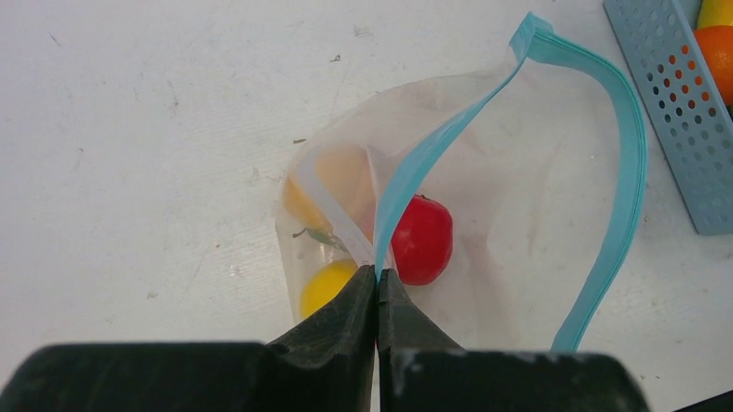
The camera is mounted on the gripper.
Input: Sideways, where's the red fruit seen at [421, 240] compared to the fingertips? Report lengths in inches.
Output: For the red fruit seen at [421, 240]: 1.0 inches to the right.
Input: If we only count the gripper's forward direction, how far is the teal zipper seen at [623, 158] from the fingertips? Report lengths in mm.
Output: Approximately 231 millimetres.
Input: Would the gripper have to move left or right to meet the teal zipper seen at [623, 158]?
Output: I'd say right.
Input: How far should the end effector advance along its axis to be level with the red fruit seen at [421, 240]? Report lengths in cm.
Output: Estimated 10.3 centimetres.
